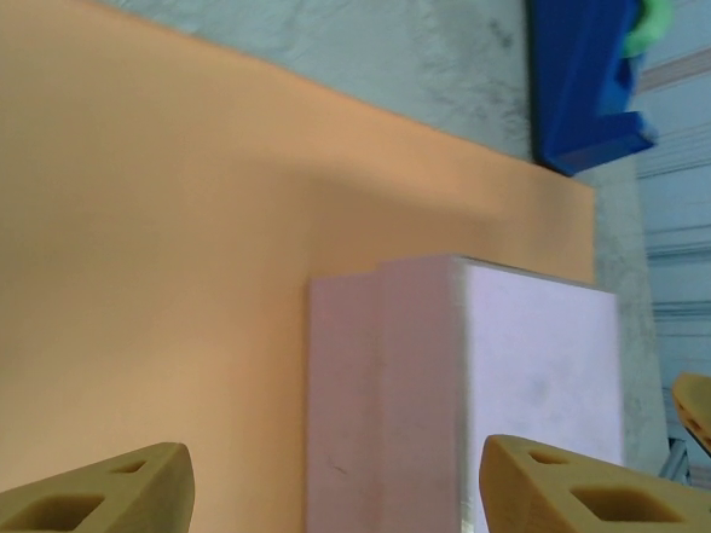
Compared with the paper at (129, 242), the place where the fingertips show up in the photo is lower.
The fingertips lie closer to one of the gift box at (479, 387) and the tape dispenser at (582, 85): the gift box.
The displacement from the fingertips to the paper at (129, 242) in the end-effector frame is 6.0 centimeters left, 2.3 centimeters up and 6.1 centimeters forward.
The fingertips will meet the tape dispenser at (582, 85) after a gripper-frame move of 17.1 centimeters right, 5.6 centimeters up and 28.0 centimeters forward.
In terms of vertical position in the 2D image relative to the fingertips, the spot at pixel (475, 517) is further down.
